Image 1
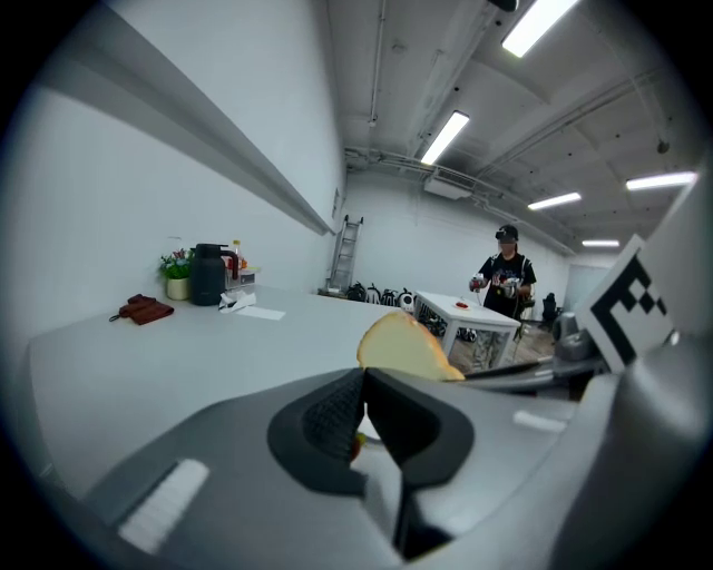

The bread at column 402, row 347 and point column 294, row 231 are 1.72 metres apart.
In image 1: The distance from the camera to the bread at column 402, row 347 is 0.17 metres.
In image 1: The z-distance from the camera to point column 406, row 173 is 3.17 metres.
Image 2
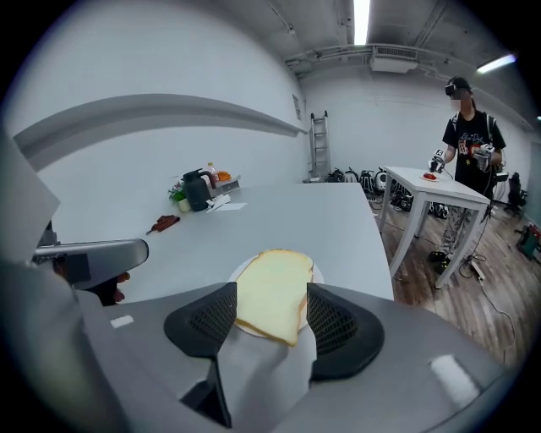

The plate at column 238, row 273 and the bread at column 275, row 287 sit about 0.07 metres from each other.
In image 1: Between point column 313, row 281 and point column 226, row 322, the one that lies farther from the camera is point column 313, row 281.
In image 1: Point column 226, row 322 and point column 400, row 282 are 3.32 metres apart.
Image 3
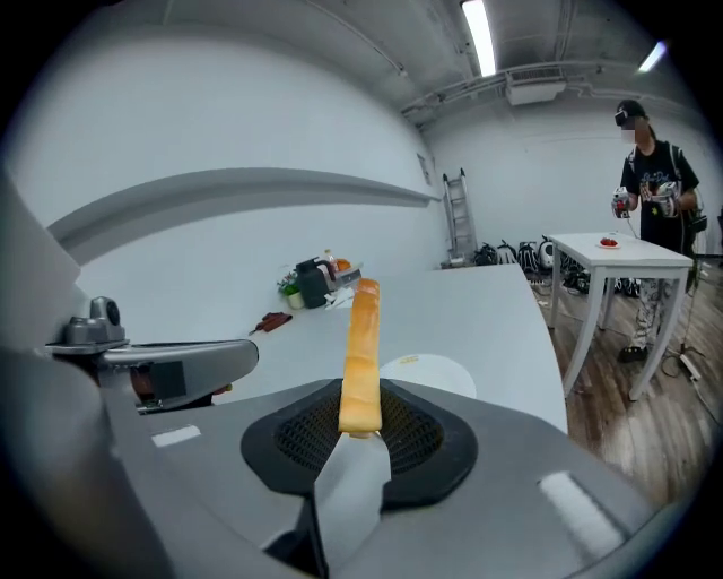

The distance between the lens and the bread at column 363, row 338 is 0.11 metres.
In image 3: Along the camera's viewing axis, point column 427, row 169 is 2.30 metres out.
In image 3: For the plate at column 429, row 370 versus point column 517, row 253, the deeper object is point column 517, row 253.
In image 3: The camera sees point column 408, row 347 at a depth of 0.31 metres.
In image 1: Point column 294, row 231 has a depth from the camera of 1.61 metres.
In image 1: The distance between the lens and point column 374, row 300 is 2.99 metres.
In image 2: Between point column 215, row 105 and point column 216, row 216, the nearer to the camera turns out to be point column 216, row 216.
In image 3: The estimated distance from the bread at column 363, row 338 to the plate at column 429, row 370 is 0.18 metres.
